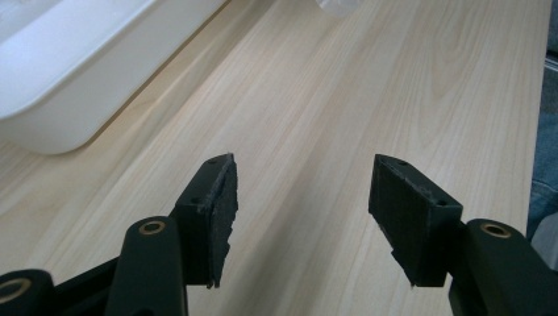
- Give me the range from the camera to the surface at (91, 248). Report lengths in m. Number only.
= 0.147
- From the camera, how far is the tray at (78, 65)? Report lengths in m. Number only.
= 0.132
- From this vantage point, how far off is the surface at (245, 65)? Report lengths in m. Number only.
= 0.203
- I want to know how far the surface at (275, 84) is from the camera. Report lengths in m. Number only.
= 0.197
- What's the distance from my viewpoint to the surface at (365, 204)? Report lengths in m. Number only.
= 0.165
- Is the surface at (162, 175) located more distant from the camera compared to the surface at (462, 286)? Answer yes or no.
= Yes
